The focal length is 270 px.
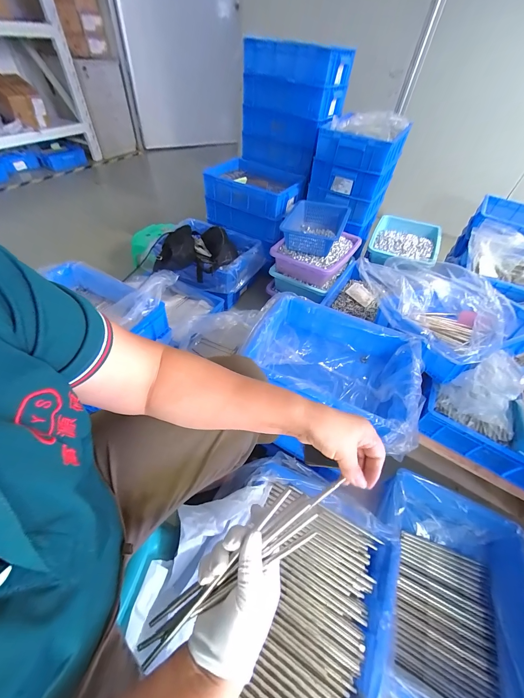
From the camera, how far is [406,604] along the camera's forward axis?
62.1 cm

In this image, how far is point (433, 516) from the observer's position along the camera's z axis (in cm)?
74.4

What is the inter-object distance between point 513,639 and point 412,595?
204mm

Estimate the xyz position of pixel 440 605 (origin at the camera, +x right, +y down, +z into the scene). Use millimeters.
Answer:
(419, 604, 632)

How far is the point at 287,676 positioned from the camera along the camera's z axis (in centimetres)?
41.9

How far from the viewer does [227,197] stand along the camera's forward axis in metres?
1.23

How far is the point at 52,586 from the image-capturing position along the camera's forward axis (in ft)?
0.60

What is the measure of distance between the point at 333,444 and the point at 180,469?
222 millimetres

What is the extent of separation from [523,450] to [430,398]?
0.22 m

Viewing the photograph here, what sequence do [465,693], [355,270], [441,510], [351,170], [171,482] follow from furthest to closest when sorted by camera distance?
[355,270] → [351,170] → [441,510] → [465,693] → [171,482]

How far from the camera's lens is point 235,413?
1.070 feet

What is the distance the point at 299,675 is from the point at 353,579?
0.16m

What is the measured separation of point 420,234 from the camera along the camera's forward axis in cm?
130.3

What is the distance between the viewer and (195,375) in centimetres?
33.6

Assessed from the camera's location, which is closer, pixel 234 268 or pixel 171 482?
pixel 171 482

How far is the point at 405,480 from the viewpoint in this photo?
2.380 ft

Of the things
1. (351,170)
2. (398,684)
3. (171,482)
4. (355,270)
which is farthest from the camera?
(355,270)

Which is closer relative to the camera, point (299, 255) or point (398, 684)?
point (398, 684)

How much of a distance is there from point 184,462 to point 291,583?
340mm

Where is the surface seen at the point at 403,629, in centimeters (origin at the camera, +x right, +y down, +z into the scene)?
(30.8, 61.2, 58.6)

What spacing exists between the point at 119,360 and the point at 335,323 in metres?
0.64

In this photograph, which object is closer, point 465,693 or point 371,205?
point 465,693

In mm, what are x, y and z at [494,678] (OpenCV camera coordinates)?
(486, 689, 562)
